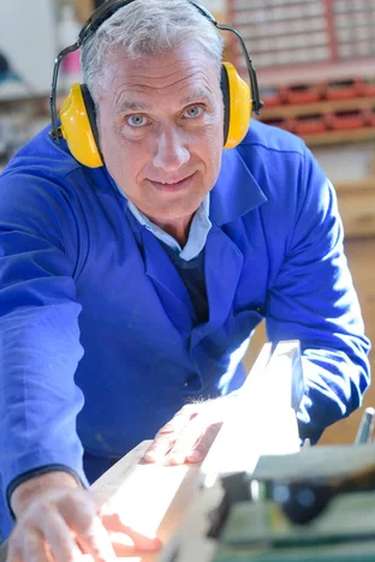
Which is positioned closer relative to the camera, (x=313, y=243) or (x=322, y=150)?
(x=313, y=243)

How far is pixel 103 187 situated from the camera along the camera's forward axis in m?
1.73

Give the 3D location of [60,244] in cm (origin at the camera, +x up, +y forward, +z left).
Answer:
(6, 163, 21)

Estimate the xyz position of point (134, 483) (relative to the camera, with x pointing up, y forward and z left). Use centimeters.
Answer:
(-27, 130, 7)

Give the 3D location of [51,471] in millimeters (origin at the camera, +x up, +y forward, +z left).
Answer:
(-240, 1229, 172)

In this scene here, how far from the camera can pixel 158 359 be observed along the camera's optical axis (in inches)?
71.8

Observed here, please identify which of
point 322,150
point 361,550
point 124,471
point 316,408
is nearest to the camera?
point 361,550

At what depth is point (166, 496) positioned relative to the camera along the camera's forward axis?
1251 mm

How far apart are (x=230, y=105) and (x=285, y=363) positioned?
0.53m

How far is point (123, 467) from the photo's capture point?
1385 millimetres

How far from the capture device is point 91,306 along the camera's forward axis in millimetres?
1762

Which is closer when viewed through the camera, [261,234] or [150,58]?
[150,58]

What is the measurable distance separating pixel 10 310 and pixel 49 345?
94 mm

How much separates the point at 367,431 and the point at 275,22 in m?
3.01

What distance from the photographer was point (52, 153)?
1769mm

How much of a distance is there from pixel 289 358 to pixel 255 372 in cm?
5

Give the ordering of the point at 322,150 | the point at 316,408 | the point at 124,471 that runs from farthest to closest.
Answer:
the point at 322,150 > the point at 316,408 > the point at 124,471

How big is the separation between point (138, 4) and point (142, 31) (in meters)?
0.06

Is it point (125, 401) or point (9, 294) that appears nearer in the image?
point (9, 294)

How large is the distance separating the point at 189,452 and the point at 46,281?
35cm

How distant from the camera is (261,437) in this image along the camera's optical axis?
1.11 m

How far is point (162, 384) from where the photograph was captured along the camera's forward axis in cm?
185

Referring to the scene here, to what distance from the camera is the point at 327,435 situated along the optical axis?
330 centimetres
